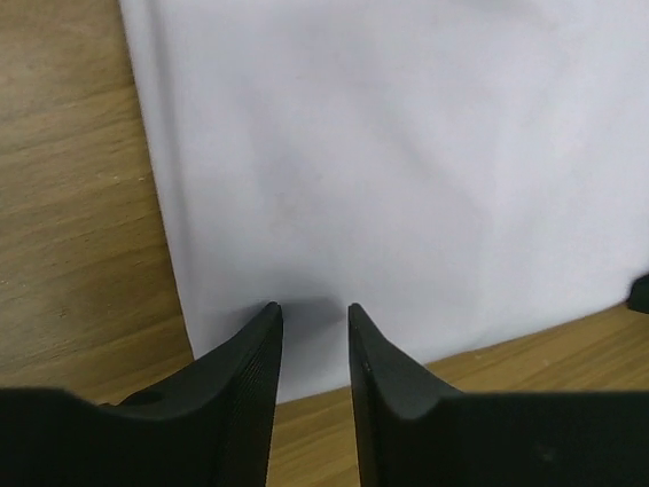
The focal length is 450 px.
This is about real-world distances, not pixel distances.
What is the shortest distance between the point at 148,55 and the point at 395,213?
0.092 metres

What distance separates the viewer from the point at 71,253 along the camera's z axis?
0.420 ft

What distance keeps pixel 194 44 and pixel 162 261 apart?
0.063 m

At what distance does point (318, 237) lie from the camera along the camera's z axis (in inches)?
6.07

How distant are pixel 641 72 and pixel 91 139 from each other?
0.685 feet

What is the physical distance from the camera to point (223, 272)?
0.146 meters

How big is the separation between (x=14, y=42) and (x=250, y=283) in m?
0.089

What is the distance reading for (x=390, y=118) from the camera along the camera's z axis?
151 millimetres

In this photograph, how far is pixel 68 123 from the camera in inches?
4.67

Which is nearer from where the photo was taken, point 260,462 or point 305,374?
point 260,462

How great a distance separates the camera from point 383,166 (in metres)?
0.155

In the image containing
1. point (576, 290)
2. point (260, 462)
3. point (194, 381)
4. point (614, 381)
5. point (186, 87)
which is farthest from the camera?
point (614, 381)

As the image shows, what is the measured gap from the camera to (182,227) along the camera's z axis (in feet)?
0.450

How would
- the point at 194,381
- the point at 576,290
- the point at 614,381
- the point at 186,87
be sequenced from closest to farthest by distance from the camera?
the point at 194,381, the point at 186,87, the point at 576,290, the point at 614,381

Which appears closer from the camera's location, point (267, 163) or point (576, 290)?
point (267, 163)

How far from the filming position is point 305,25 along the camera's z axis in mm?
133

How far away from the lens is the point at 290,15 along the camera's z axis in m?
0.130

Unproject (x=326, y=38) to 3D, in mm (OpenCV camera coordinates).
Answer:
(1, -62, 136)

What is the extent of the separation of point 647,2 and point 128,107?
19.4 cm

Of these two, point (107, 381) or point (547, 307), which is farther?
point (547, 307)

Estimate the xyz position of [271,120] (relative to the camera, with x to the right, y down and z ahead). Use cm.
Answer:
(-1.6, -3.7, 13.7)

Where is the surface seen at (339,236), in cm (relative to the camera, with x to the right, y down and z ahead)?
(0.5, -0.2, 15.7)

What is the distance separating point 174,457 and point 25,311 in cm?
10.2
